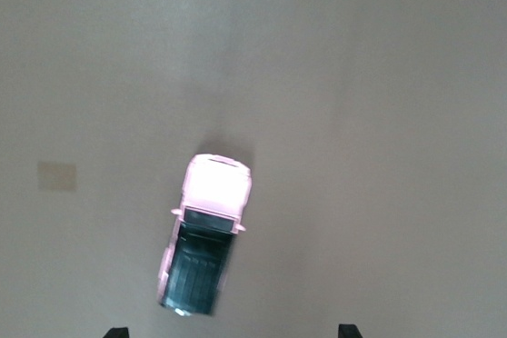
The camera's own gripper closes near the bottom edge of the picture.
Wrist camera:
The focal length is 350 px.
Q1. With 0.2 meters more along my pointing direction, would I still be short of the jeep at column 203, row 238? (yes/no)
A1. No

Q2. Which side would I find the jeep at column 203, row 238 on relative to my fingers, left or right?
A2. Left

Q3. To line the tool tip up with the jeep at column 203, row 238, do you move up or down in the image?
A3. Up

